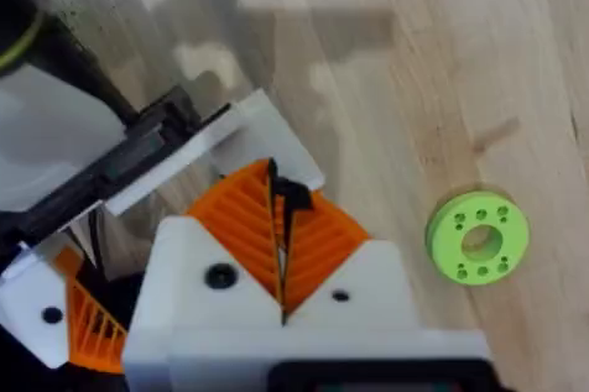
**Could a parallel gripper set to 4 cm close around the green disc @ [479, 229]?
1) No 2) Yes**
1

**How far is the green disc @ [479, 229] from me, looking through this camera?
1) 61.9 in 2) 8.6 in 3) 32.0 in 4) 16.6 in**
4

